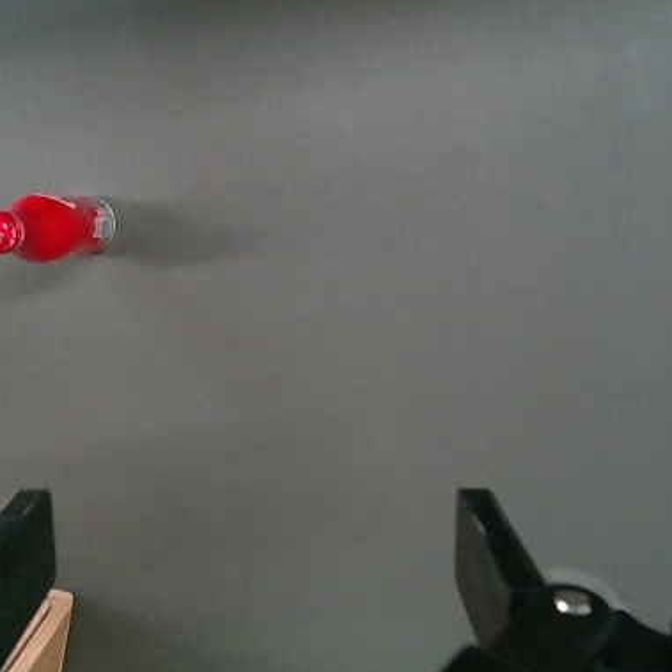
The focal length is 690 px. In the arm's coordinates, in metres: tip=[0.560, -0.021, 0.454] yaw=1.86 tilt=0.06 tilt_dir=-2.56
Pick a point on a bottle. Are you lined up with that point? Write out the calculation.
Bottle: pixel (39, 229)
Spot straight below the gripper: (291, 287)
Error right in the image ≈ -0.173 m
Error up in the image ≈ 0.059 m
Image right, in the arm's axes = (cos(yaw), sin(yaw)) = (cos(1.86), sin(1.86)) = (-0.285, 0.958)
Image up, in the arm's axes = (-sin(yaw), cos(yaw)) = (-0.958, -0.285)
Move = error right * image right + error up * image up = -0.173 * (-0.285, 0.958) + 0.059 * (-0.958, -0.285) = (-0.007, -0.183) m
Goal = tip + move = (0.560, -0.021) + (-0.007, -0.183) = (0.553, -0.204) m
Distance to move = sqrt((-0.007)^2 + (-0.183)^2) = 0.183 m
Lined up (within 0.02 m)? 0.183 >= 0.02, so no
